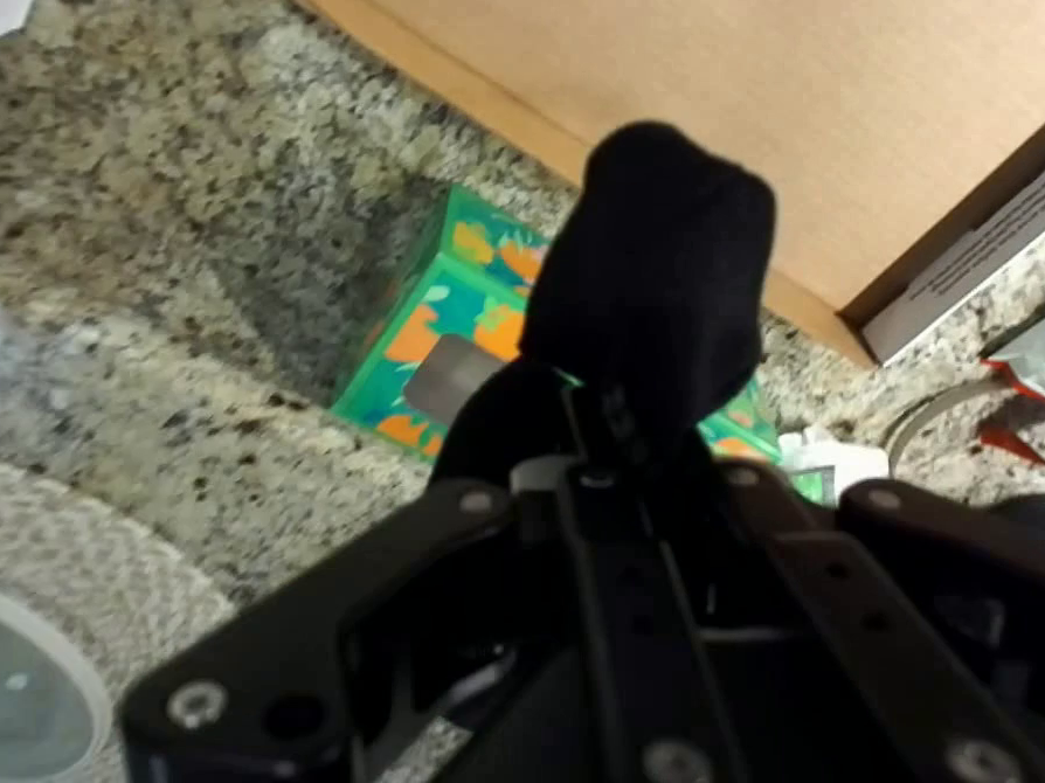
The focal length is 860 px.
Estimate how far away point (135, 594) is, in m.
0.53
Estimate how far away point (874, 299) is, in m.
0.51
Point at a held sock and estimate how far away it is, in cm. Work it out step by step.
Position in the image: (655, 282)
Edges: (619, 386), (718, 157)
Size in the image = √((718 − 619)² + (386 − 157)²) = 249 px
Physical size ≈ 4.1 cm
Distance from the camera = focal length × physical size / size in the image = 860 × 4.1 / 249 = 14.2 cm
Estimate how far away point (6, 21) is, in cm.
43.2
